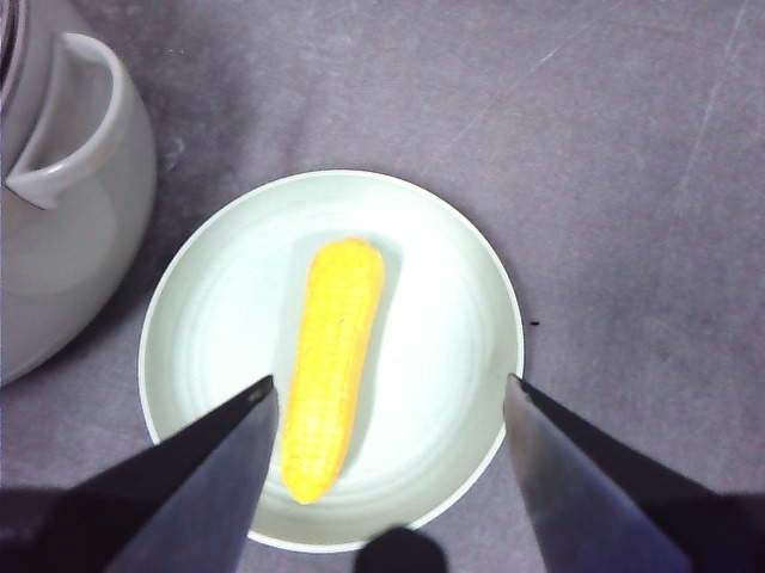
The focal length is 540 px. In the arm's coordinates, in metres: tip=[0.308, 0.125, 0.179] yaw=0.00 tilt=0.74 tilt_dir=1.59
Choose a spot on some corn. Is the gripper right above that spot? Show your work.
Corn: at (336, 364)
Where the gripper would land: (394, 445)
Offset right in the picture: about -0.028 m
Offset up in the picture: about 0.034 m
Picture right, in the arm's axes = (cos(yaw), sin(yaw)) = (cos(0.00), sin(0.00)) = (1.000, 0.000)
Picture up, in the arm's axes = (-sin(yaw), cos(yaw)) = (0.000, 1.000)
Move = offset right * picture right + offset up * picture up = -0.028 * (1.000, 0.000) + 0.034 * (0.000, 1.000) = (-0.028, 0.034) m
Target = tip + move = (0.308, 0.125) + (-0.028, 0.034) = (0.280, 0.159) m
Length of the move = sqrt((-0.028)^2 + 0.034^2) = 0.044 m
Lined up (within 0.02 m)? 0.044 >= 0.02, so no
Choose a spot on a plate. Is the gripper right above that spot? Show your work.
Plate: at (216, 300)
Where the gripper would land: (394, 445)
Offset right in the picture: about -0.102 m
Offset up in the picture: about 0.078 m
Picture right, in the arm's axes = (cos(yaw), sin(yaw)) = (cos(0.00), sin(0.00)) = (1.000, 0.000)
Picture up, in the arm's axes = (-sin(yaw), cos(yaw)) = (0.000, 1.000)
Move = offset right * picture right + offset up * picture up = -0.102 * (1.000, 0.000) + 0.078 * (0.000, 1.000) = (-0.102, 0.078) m
Target = tip + move = (0.308, 0.125) + (-0.102, 0.078) = (0.206, 0.203) m
Length of the move = sqrt((-0.102)^2 + 0.078^2) = 0.128 m
Lined up (within 0.02 m)? 0.128 >= 0.02, so no
